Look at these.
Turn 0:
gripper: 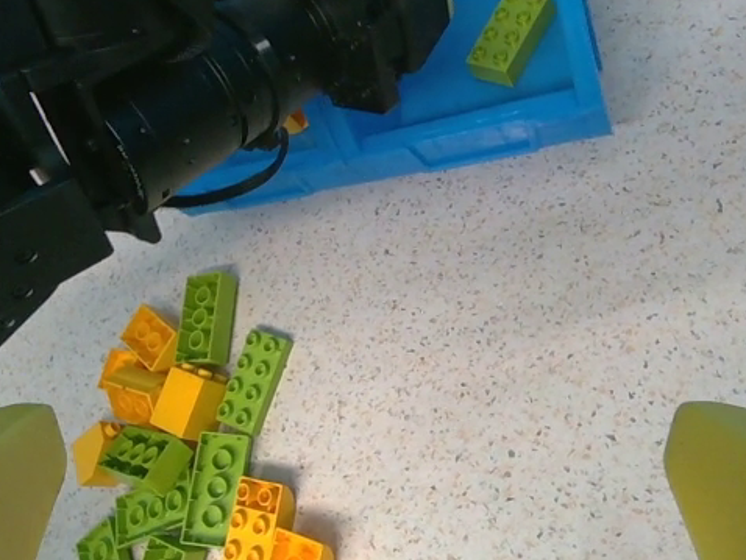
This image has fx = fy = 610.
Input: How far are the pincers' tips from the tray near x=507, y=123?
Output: 26.8 cm.
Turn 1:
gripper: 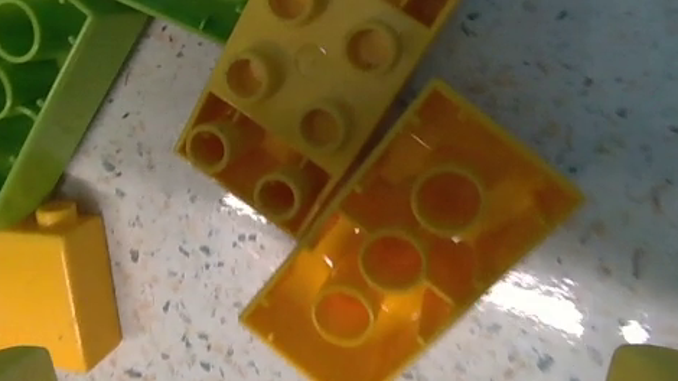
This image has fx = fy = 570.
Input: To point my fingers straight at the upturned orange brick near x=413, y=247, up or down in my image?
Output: Up.
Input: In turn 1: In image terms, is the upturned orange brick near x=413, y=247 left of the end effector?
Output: No.
